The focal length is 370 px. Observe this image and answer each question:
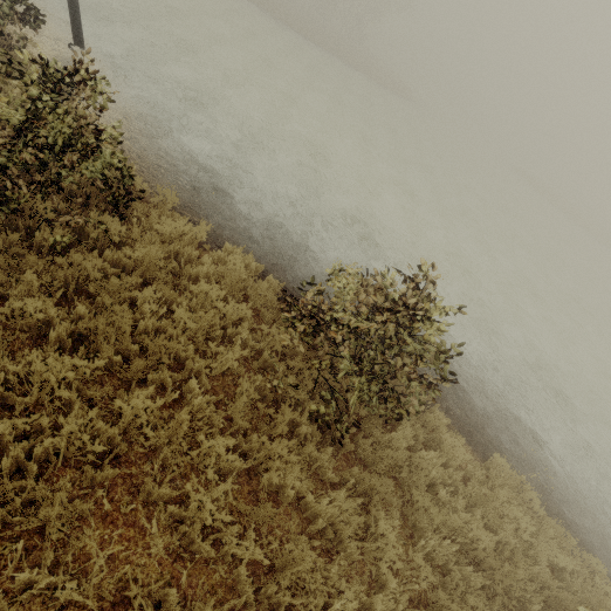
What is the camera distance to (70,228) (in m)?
5.44

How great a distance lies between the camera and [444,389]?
27.6ft

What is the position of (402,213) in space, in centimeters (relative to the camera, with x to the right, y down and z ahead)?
(401, -389, 1606)

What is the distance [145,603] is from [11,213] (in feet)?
17.7

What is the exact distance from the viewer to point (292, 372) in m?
5.93

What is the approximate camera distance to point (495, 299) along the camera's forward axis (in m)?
14.9

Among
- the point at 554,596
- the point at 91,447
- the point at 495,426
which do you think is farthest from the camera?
the point at 495,426

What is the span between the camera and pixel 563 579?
20.7 ft

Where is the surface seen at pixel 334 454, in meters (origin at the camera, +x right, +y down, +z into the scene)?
(0.41, 2.22, 5.64)

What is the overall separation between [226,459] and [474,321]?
9.85 meters

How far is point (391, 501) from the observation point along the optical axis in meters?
5.54

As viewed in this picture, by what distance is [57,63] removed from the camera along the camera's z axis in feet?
15.1

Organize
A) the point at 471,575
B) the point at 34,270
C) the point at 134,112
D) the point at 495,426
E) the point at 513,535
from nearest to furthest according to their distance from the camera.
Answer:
1. the point at 34,270
2. the point at 471,575
3. the point at 513,535
4. the point at 495,426
5. the point at 134,112

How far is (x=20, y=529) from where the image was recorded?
123 inches

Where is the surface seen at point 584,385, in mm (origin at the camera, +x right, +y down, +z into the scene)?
(9602, 2765, 13656)

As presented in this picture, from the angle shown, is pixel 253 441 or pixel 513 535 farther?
pixel 513 535

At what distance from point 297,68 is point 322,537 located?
91.0ft

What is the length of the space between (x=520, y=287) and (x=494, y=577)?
15.5 meters

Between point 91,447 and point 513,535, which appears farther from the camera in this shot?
point 513,535

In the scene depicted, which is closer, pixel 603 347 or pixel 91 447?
pixel 91 447

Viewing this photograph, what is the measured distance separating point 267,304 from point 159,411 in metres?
3.01
